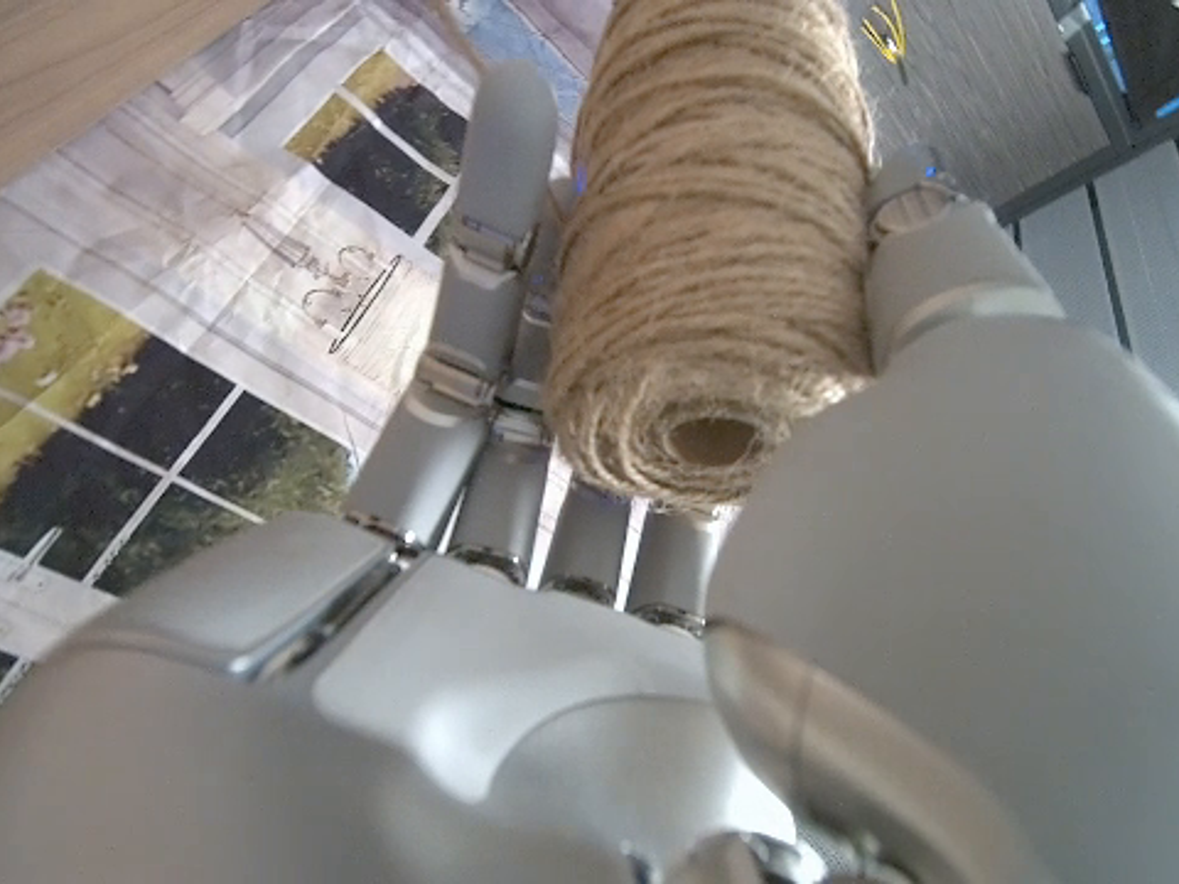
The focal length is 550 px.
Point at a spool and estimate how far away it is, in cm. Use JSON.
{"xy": [718, 234], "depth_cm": 8.3}
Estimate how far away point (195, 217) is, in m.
0.415
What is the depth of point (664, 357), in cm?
8.1
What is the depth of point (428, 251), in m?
0.516
